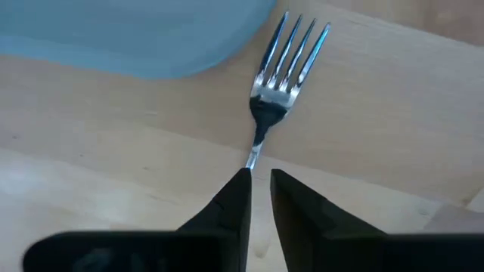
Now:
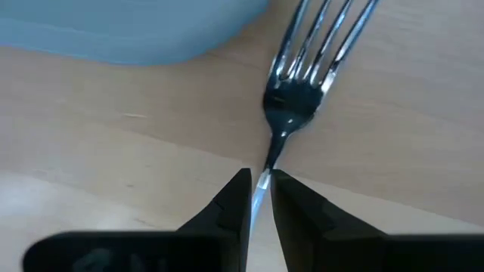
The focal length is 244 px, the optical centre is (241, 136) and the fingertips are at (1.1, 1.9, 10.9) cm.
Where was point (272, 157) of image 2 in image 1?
[257, 144]
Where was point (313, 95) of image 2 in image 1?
[286, 99]
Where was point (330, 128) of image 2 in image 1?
[300, 122]
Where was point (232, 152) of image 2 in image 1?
[225, 140]
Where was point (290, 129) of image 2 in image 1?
[270, 123]
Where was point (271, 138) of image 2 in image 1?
[256, 130]
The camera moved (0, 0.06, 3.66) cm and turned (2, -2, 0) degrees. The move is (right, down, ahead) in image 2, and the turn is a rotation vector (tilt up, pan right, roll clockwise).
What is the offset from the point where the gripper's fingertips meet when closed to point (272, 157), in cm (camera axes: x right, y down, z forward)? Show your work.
In image 1: (257, 144)
Lens distortion: small
With the camera's turn undone = (257, 144) rotated by (-2, 2, 0) degrees = (266, 153)
Parallax in x = 266 - 272 = -6 px, too small to triangulate
Depth: about 11.3 cm
Right of the camera = (x - centre x) * depth / focal length = (272 - 241) * 11.3 / 244 = 1.4 cm
Down from the camera = (y - centre y) * depth / focal length = (157 - 136) * 11.3 / 244 = 1.0 cm
From the fingertips = (right, down, depth) - fingertips = (1.4, 1.0, 11.3) - (1.1, 1.9, 10.9) = (0.3, -0.9, 0.4) cm
Would closing now pinch that exact spot? maybe
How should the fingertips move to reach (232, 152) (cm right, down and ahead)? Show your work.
In image 1: (225, 140)
Lens distortion: small
With the camera's turn undone = (225, 140) rotated by (-2, 2, 0) degrees = (234, 149)
Parallax in y = 149 - 152 = -3 px, too small to triangulate
Depth: about 11.8 cm
Right of the camera = (x - centre x) * depth / focal length = (232 - 241) * 11.8 / 244 = -0.4 cm
Down from the camera = (y - centre y) * depth / focal length = (152 - 136) * 11.8 / 244 = 0.8 cm
From the fingertips = (right, down, depth) - fingertips = (-0.4, 0.8, 11.8) - (1.1, 1.9, 10.9) = (-1.5, -1.1, 0.9) cm
Would closing now pinch that exact spot? maybe
